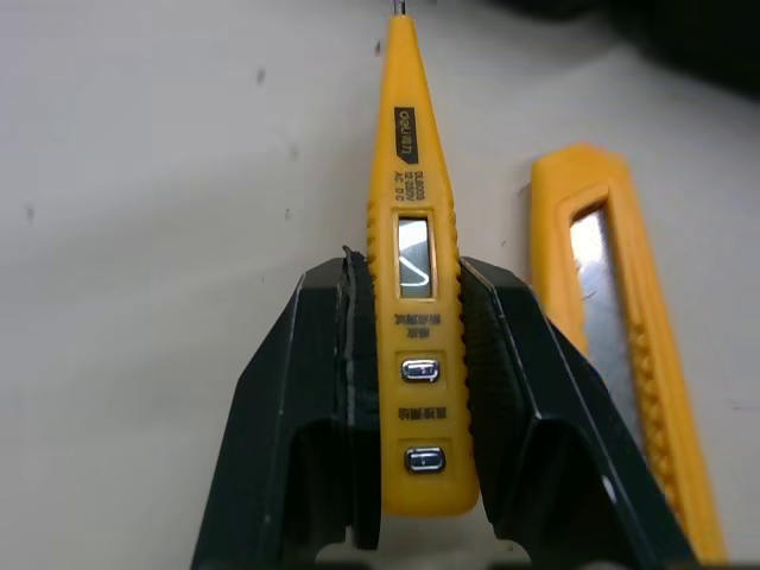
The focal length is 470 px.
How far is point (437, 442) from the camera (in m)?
0.075
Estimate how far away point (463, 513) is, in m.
0.074
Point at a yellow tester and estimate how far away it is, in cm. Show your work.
Pixel: (412, 254)
Edges: (368, 262), (457, 256)
Size in pixels = sqrt((457 - 368)^2 + (262 - 256)^2) = 89 px
Physical size: about 1.7 cm
Distance = focal length * physical size / size in pixels = 470 * 1.7 / 89 = 9.0 cm
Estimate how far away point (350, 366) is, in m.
0.062
